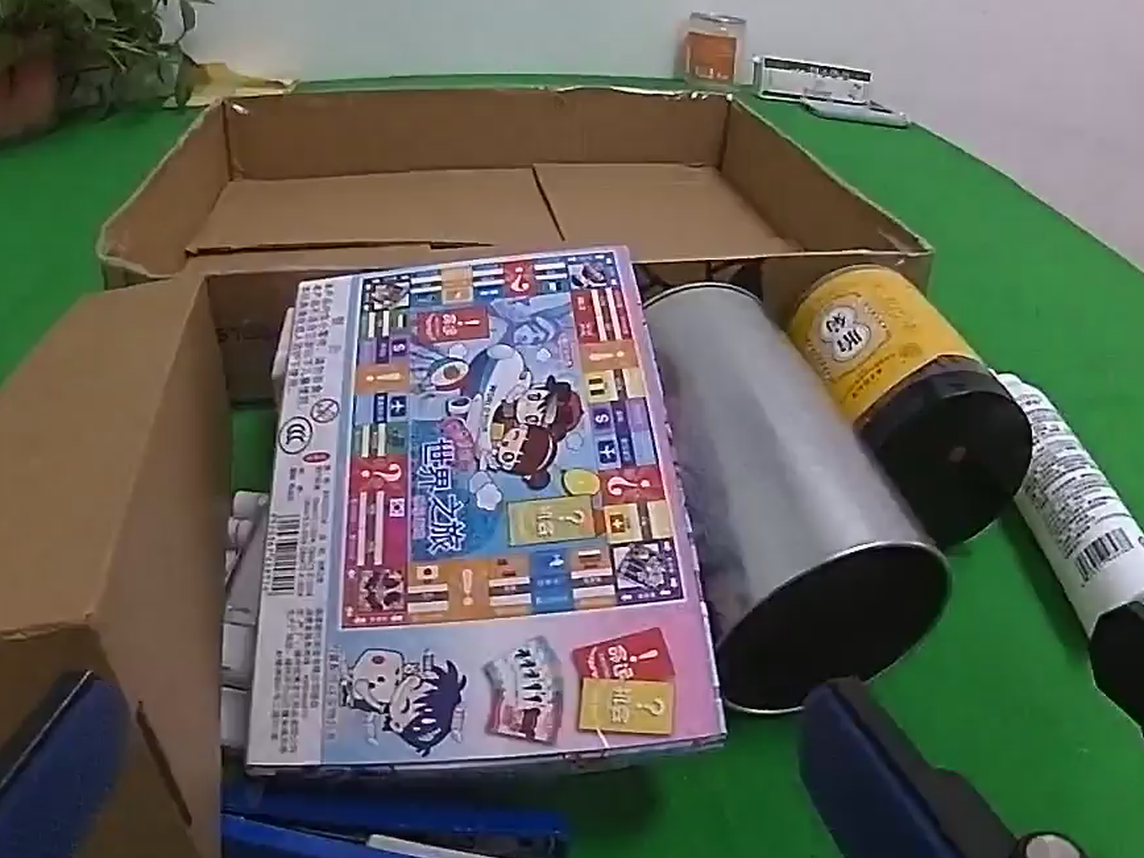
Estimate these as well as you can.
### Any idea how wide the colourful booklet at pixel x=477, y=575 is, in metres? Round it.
0.13

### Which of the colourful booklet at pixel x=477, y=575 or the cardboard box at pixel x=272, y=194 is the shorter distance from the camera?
colourful booklet

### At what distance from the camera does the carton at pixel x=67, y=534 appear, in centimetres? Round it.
16

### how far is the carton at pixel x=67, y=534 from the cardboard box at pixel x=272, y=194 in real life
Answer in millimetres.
550

